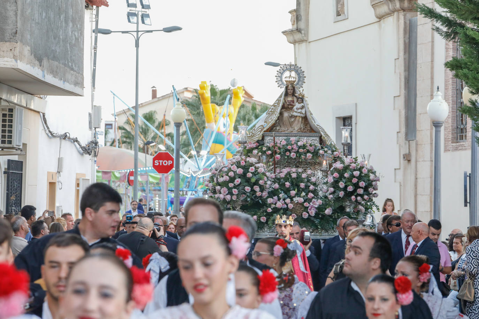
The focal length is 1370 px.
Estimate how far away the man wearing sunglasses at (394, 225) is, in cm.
2197.8
